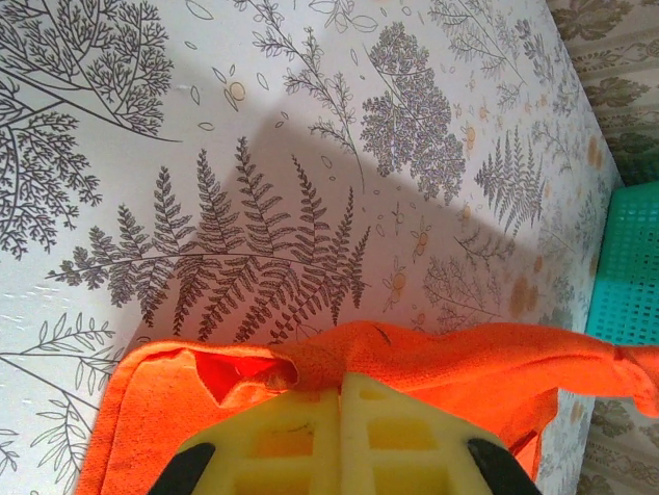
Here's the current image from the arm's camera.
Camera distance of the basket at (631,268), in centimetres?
Its depth is about 58.4 centimetres.
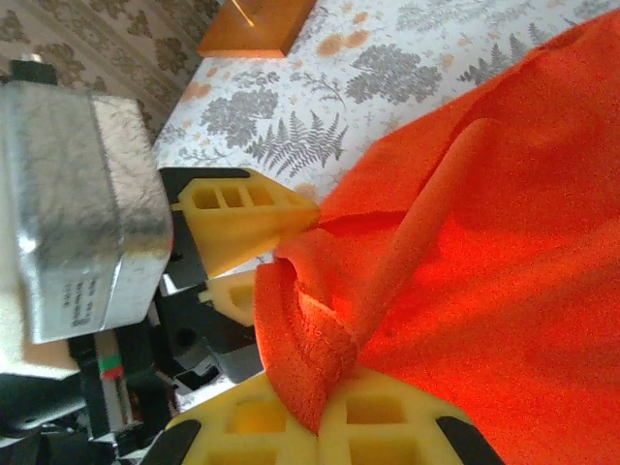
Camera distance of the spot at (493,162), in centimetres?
Its depth is about 27.9 centimetres.
